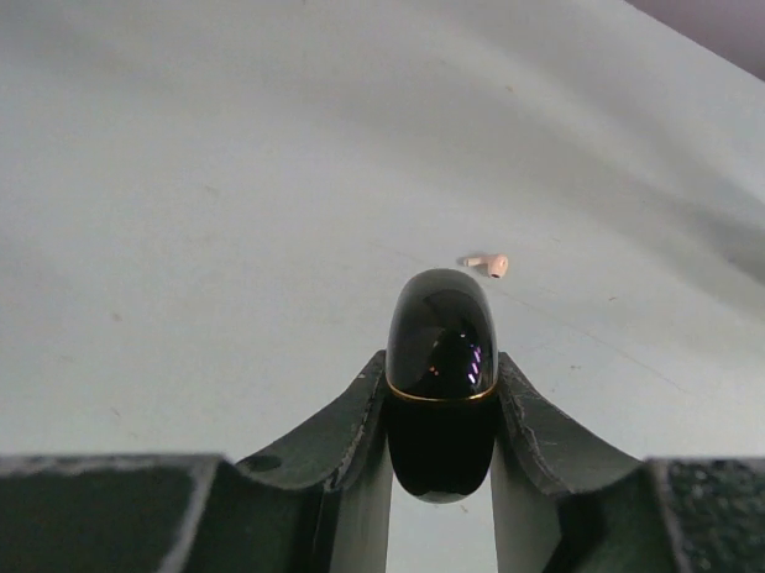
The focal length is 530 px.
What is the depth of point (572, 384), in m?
0.37
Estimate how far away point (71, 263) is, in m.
0.32
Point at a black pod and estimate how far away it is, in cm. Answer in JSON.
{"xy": [443, 355], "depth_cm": 10.1}
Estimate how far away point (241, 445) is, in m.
0.30
